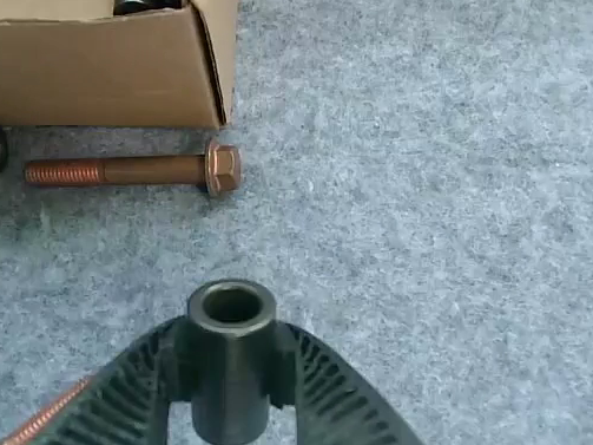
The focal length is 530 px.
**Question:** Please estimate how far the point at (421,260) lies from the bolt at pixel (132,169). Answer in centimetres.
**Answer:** 10.3 cm

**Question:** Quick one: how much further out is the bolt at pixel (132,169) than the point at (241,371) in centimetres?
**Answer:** 7.2 cm

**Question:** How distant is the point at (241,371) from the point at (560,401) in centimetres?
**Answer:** 11.0 cm

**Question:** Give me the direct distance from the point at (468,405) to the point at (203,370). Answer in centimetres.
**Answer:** 9.4 cm

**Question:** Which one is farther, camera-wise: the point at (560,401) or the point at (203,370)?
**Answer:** the point at (560,401)

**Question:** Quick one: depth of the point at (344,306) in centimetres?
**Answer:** 17.6 cm

